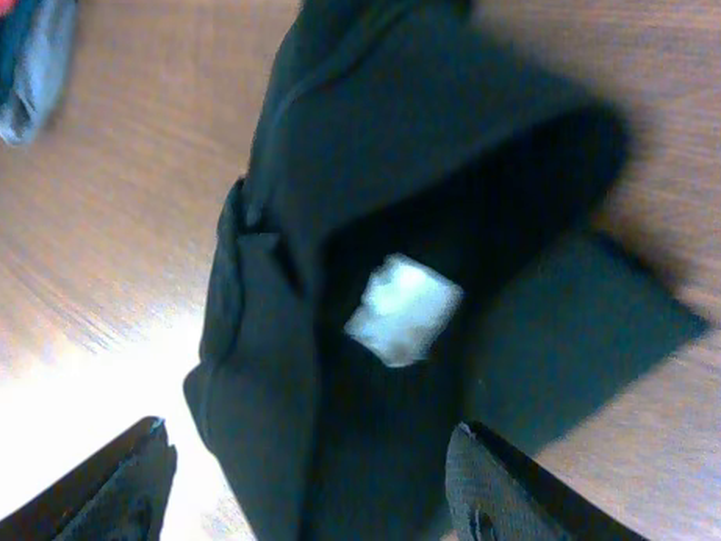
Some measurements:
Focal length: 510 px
Query: Please report the distance between the fingertips and the grey garment at (19, 119).
A. 447mm
B. 219mm
Result: A
Query: Where is the black fabric at (440, 152) left-right relative to the gripper fingers, and how far?
A. 28mm left
B. 28mm right
Result: B
Query: In the wrist camera, up or down from the end effector centerline, how far is the black fabric at (440, 152)?
A. 47mm down
B. 47mm up
Result: B
Query: Tell me how much farther the gripper must advance to line up with the black fabric at (440, 152).
A. 11mm
B. 20mm
C. 37mm
D. 68mm
Result: C
